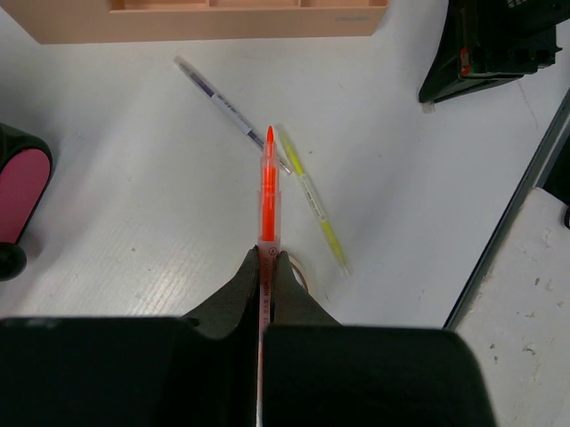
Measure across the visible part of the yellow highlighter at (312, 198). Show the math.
Actual size ≈ 15.5 cm
Edges: (278, 126), (349, 274)
Size in pixels = √((349 − 278)² + (274 − 126)²) = 164 px
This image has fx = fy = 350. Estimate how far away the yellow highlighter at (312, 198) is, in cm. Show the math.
Distance from the camera = focal length × actual size ÷ size in pixels = 350 × 15.5 ÷ 164 = 33.1 cm
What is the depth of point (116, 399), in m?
0.030
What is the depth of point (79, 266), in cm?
30.1
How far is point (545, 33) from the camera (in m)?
0.255
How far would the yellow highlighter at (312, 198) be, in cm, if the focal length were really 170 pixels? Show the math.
Distance from the camera = focal length × actual size ÷ size in pixels = 170 × 15.5 ÷ 164 = 16.1 cm
